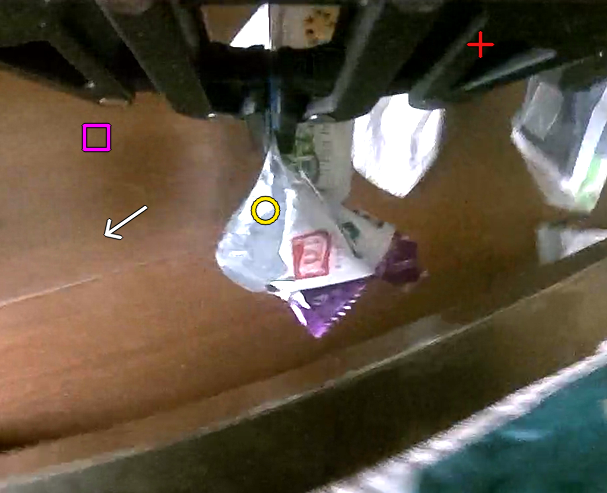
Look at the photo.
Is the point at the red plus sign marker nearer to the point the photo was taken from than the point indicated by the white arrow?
yes

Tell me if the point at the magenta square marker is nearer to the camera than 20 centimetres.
no

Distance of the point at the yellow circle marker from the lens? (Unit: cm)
13.3 centimetres

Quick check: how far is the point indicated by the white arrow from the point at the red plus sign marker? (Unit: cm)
26.0 centimetres

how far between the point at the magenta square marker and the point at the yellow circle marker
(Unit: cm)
19.6 centimetres

